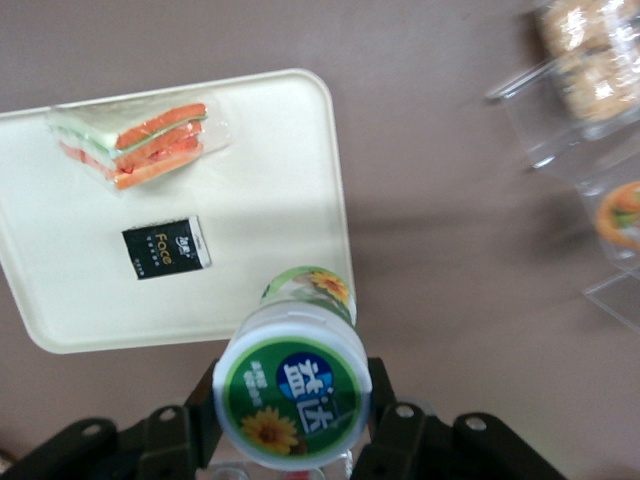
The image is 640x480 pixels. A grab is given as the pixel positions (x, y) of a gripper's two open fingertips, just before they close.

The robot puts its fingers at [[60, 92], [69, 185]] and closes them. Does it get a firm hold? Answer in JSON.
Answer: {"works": false, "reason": "slips"}

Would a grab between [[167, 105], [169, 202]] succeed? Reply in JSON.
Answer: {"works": false, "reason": "slips"}

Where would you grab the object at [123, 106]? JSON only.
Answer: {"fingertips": [[108, 100], [114, 198]]}

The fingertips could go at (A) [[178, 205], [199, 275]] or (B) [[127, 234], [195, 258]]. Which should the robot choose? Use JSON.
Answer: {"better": "A", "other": "finger_hits_object"}

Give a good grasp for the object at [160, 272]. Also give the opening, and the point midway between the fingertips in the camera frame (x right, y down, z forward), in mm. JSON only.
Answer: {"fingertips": [[160, 210], [181, 277]], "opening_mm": 75, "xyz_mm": [-161, 4, 405]}

